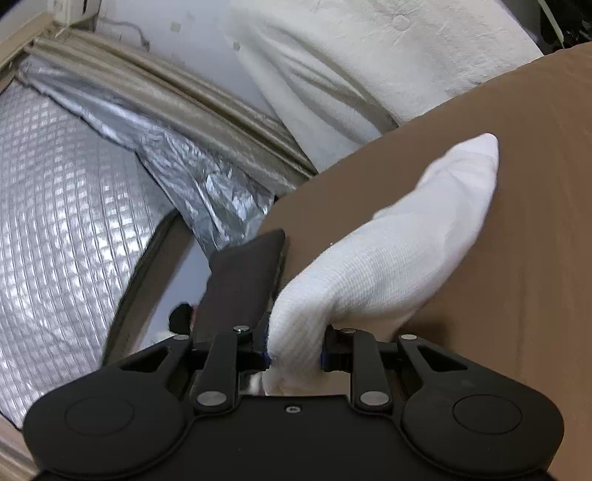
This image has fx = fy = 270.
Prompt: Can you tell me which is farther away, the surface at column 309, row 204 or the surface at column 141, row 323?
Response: the surface at column 141, row 323

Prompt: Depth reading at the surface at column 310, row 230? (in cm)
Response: 62.7 cm

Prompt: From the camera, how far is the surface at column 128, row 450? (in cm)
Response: 3.4 cm

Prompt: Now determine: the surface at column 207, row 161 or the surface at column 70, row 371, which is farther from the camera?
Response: the surface at column 207, row 161

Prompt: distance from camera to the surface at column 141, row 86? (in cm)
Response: 97.9 cm

